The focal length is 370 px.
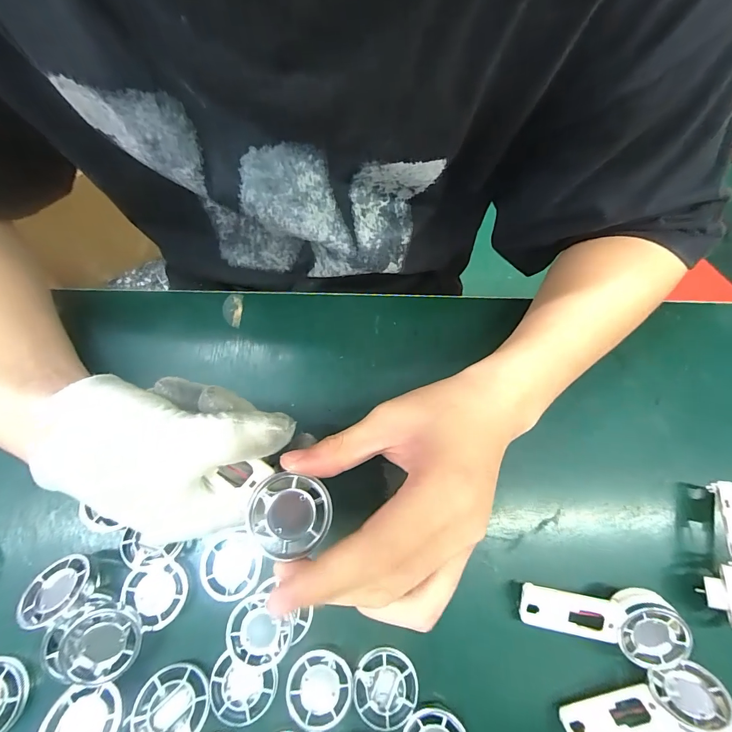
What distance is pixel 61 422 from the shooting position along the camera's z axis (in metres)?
0.17

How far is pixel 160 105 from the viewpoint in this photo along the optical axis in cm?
20.1

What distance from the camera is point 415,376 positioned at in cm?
30.1

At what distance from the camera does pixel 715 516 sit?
282mm

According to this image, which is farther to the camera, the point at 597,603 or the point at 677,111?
the point at 597,603

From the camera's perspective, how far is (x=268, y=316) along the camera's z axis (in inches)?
12.43

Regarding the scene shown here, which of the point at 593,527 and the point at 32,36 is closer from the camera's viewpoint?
the point at 32,36

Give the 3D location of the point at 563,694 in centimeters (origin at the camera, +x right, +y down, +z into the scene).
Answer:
(12.3, 20.5, 23.4)

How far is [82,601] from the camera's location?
0.701 feet

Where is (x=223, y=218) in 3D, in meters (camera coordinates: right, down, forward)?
(-0.125, -0.129, 0.327)

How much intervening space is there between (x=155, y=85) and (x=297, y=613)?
1.025 ft

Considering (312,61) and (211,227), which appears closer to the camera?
(312,61)

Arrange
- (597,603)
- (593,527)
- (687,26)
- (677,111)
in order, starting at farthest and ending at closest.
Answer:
1. (593,527)
2. (597,603)
3. (677,111)
4. (687,26)

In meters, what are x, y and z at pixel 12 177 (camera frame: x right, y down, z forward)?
(-0.241, -0.129, 0.255)

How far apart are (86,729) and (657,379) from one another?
447 mm

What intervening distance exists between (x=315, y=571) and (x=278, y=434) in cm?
7.0

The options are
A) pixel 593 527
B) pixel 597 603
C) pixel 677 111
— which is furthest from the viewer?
pixel 593 527

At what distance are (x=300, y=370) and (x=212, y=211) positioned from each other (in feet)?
0.53

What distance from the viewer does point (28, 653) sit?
0.23 metres

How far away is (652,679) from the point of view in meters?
0.23

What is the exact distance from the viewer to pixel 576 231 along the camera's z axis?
0.28 m

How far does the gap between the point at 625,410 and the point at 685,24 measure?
0.24 meters

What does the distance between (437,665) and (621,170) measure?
33.4 centimetres
